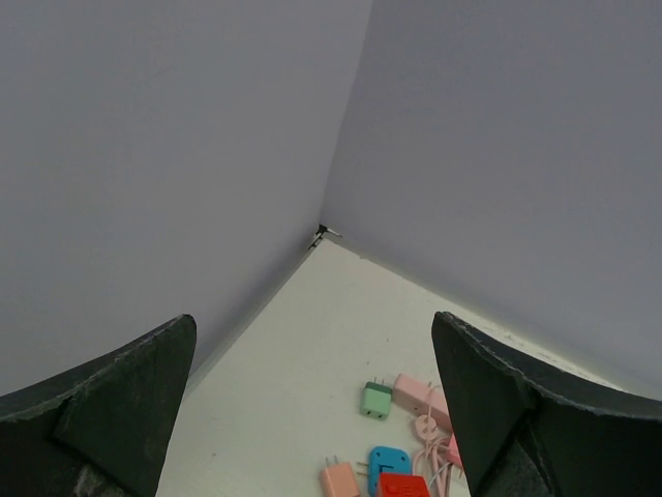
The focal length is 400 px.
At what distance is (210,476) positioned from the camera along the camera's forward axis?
1.671 ft

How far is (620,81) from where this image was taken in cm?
53.0

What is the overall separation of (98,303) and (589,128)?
66.1 centimetres

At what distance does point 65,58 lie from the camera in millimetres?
246

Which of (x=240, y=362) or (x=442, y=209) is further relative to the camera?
(x=442, y=209)

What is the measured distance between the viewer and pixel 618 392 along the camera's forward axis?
0.249 feet

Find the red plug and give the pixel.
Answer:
(403,487)

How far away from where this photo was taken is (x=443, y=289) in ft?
2.767

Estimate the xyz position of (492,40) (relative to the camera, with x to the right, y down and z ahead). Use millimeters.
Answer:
(222, -302, 571)

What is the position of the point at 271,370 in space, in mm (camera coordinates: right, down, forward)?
(-104, 185, 630)

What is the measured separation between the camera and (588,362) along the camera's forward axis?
30.52 inches

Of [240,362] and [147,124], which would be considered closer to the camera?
[147,124]

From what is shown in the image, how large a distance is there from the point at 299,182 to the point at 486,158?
318 mm

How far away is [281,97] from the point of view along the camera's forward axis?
0.511 metres

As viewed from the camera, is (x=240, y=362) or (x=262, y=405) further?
(x=240, y=362)

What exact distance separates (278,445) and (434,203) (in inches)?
19.31

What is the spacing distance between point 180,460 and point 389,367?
0.340 metres

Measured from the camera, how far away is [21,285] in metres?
0.289
